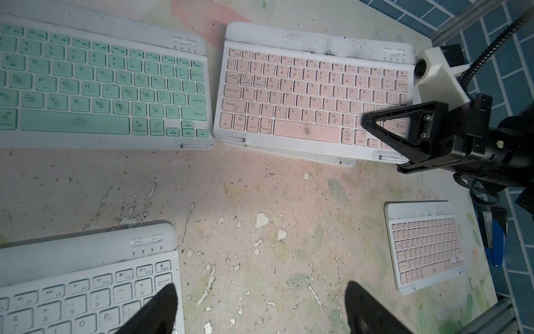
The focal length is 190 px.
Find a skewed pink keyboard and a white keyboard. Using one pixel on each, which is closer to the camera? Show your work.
Skewed pink keyboard: at (288, 96), depth ≈ 23.5 cm
White keyboard: at (427, 252), depth ≈ 37.0 cm
Compare the depths: 23.5 < 37.0
Closer to the camera: skewed pink keyboard
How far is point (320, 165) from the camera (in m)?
0.300
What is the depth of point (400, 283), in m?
0.324
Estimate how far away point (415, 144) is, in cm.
20.1
